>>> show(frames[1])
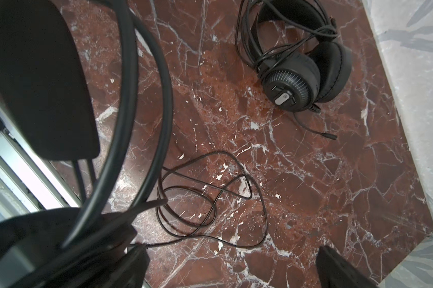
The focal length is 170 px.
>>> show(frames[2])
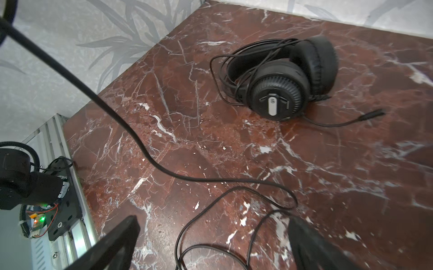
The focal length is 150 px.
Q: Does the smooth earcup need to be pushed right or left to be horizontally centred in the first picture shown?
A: left
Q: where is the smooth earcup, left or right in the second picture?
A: right
